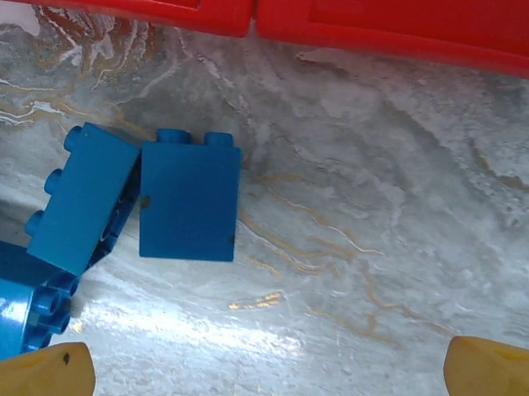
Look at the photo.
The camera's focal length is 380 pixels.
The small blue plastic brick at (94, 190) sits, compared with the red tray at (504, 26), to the left in the photo.
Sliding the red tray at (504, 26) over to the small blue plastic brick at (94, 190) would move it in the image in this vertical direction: down.
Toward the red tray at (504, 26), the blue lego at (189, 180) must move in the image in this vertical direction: up.
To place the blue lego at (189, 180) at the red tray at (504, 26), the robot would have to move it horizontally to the right in the image.
